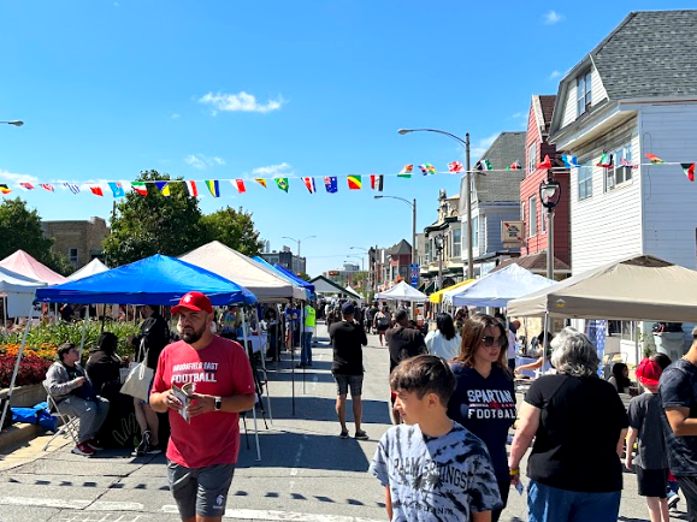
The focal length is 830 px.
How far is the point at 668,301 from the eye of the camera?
911cm

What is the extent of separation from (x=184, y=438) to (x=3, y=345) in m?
14.3

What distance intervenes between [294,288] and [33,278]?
27.7ft

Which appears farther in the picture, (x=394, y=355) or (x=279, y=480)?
(x=394, y=355)

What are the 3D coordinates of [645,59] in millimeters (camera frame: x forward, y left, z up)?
(23062, -7938, 5431)

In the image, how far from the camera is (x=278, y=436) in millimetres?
11478

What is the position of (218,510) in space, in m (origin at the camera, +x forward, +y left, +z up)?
(4.41, 0.70, -1.34)

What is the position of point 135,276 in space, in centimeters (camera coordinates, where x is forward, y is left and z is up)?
(1086, 285, -20)

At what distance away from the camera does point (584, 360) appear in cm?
459

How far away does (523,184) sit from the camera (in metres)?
38.0

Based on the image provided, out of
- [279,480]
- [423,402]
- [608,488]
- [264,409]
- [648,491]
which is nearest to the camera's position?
[423,402]

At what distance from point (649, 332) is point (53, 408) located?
15.4 metres

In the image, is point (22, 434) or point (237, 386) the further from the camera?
point (22, 434)

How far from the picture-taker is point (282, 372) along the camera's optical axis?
22.6 metres

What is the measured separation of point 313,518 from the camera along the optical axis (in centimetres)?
705

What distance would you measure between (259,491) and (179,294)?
3.20 meters

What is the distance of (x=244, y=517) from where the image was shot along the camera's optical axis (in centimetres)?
699

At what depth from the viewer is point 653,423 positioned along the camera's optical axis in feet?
21.7

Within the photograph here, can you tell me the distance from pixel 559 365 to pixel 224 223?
59299 mm

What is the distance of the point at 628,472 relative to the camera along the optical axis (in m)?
10.3

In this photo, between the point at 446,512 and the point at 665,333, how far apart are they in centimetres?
1215

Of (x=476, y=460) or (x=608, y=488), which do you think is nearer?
(x=476, y=460)

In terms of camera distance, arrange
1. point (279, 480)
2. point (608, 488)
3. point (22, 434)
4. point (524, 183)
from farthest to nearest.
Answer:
1. point (524, 183)
2. point (22, 434)
3. point (279, 480)
4. point (608, 488)
